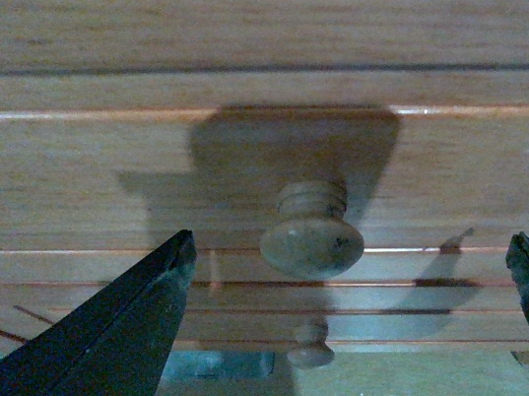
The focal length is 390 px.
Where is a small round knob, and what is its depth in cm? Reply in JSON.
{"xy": [311, 245], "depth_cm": 8.4}
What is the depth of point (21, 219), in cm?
10.9
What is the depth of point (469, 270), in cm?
14.7
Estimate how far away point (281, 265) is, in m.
0.090
